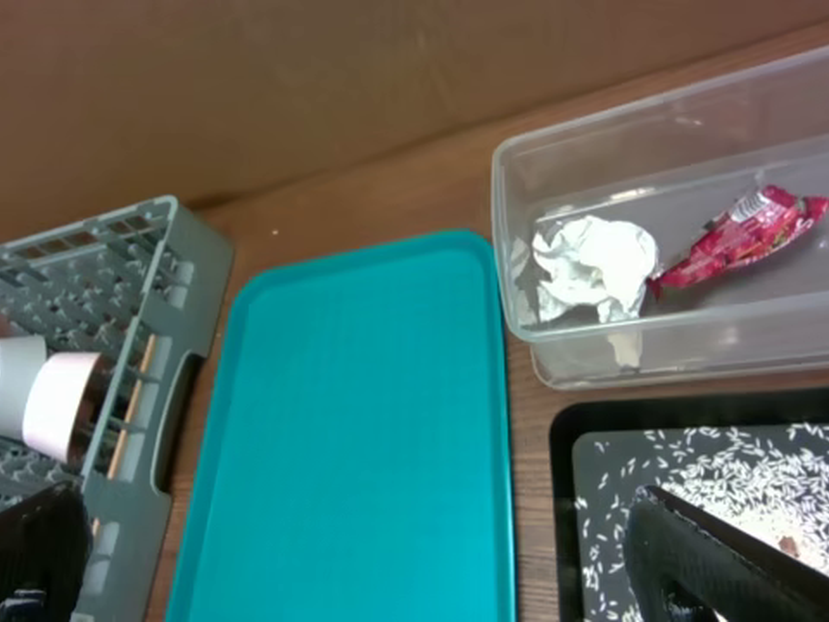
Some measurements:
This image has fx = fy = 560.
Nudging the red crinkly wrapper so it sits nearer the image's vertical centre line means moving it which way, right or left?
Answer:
Left
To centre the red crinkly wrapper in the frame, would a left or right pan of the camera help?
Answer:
Right
